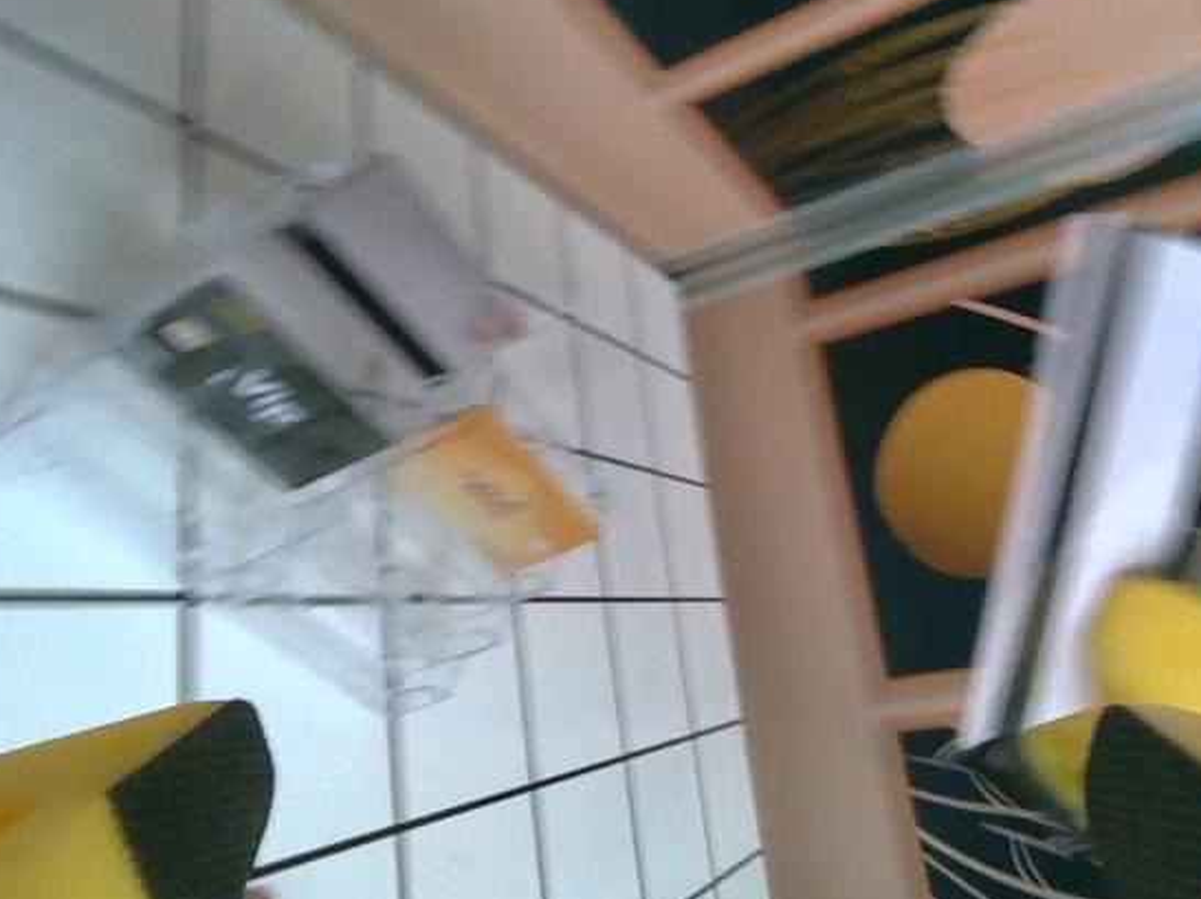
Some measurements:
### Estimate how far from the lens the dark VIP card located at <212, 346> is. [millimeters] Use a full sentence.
As far as I can tell, the dark VIP card located at <212, 346> is 287 mm from the camera.

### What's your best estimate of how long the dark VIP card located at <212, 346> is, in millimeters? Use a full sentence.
The longest side of the dark VIP card located at <212, 346> is approximately 81 mm.

